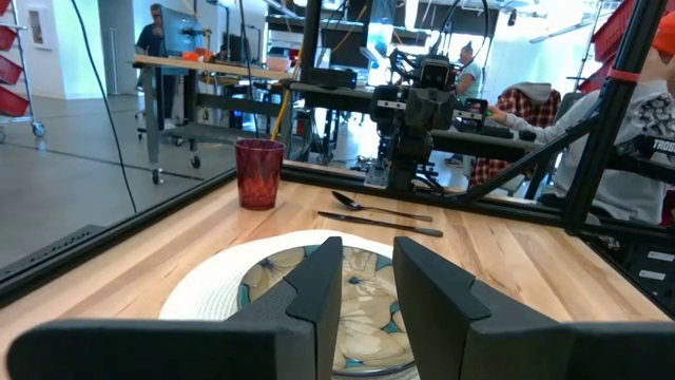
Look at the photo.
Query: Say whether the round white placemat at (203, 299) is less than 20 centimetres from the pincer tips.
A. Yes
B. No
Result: B
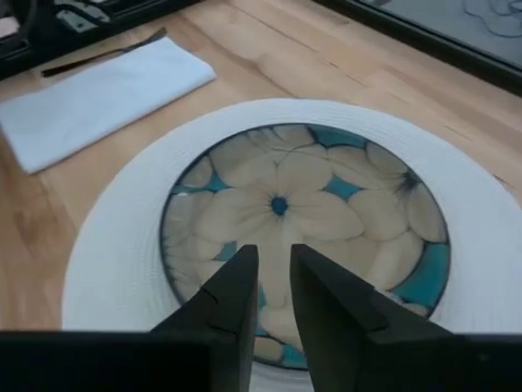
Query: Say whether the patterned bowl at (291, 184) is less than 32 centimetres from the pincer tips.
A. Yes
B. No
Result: A
